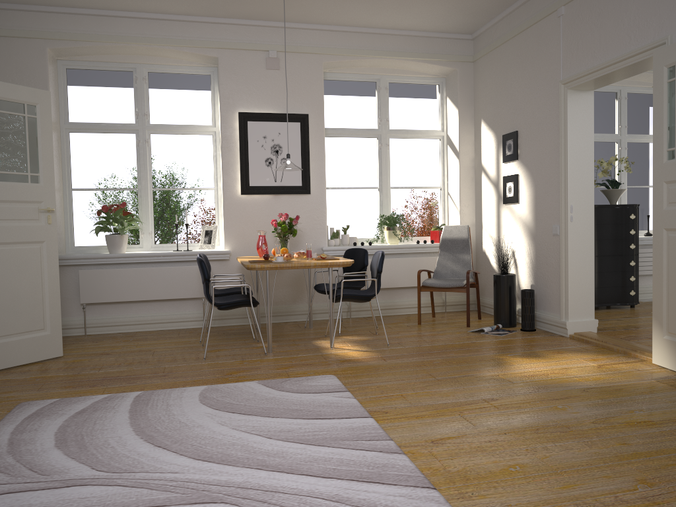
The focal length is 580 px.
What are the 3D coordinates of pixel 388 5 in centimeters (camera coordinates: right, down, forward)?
(27, -246, 579)

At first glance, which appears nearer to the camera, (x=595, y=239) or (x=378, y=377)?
(x=378, y=377)

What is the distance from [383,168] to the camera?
6975 mm

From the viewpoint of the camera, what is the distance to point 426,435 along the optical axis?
2.86 m

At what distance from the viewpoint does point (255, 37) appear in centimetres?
618

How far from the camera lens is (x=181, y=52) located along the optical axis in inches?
238

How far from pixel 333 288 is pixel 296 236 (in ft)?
2.97

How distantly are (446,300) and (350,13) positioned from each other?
331cm

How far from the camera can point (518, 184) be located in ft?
19.5

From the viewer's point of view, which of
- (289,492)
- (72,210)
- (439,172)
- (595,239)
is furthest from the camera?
(439,172)

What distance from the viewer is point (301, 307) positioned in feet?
21.0

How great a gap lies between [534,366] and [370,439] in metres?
1.84

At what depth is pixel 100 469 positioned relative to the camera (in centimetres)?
251

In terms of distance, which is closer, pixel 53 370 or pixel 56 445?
pixel 56 445

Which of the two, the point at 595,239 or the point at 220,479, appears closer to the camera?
the point at 220,479

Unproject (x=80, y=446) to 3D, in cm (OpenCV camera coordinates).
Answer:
(-134, 92, 278)

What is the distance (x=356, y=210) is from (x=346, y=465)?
4.69 meters

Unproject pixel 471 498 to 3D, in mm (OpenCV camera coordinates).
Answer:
(414, 917, 2192)

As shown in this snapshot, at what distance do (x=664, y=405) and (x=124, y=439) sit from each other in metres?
2.86

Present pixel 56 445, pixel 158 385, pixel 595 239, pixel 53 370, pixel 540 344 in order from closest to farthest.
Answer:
1. pixel 56 445
2. pixel 158 385
3. pixel 53 370
4. pixel 540 344
5. pixel 595 239

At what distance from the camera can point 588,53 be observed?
4.80 meters

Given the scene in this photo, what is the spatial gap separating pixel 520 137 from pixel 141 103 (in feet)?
13.1

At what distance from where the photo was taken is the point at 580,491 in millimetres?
2231
